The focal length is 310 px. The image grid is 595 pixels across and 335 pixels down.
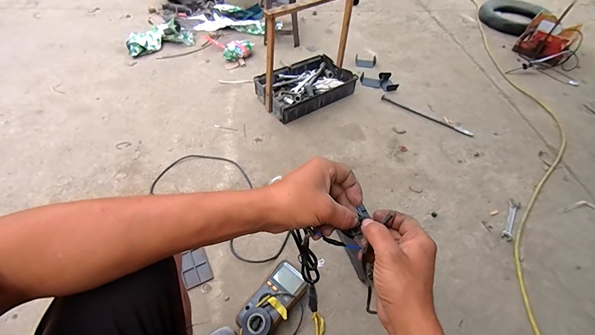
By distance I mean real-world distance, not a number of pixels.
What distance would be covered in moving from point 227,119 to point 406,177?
0.604 meters

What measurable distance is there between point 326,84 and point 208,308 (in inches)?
31.79

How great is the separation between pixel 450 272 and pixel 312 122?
60.6cm

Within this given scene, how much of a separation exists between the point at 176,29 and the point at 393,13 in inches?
39.69

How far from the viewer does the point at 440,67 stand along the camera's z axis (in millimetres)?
1241

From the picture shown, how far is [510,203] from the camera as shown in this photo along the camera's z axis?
2.850ft

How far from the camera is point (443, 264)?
77.3 centimetres

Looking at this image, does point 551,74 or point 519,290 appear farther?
point 551,74

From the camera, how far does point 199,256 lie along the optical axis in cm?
76.0

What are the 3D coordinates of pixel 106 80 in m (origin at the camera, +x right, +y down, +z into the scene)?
(-0.712, -0.324, 1.142)

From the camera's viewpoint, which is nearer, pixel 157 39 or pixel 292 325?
pixel 292 325

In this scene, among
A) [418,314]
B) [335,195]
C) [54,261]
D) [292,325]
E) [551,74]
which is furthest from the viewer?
[551,74]

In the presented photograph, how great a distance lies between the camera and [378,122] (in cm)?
106.1

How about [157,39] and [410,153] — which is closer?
[410,153]

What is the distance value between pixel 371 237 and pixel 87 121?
104.5 cm

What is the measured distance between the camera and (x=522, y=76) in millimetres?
1199

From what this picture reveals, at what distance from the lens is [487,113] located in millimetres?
1081

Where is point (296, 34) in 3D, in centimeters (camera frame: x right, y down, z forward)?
(-0.6, -56.0, 129.0)

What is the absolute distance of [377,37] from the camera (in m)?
1.375

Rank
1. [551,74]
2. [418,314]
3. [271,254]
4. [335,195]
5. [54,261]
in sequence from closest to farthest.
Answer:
[54,261]
[418,314]
[335,195]
[271,254]
[551,74]

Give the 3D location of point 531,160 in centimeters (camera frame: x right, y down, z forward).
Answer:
(72.9, -2.2, 95.5)

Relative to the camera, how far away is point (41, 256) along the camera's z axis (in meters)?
0.243

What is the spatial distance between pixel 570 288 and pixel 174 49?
57.51 inches
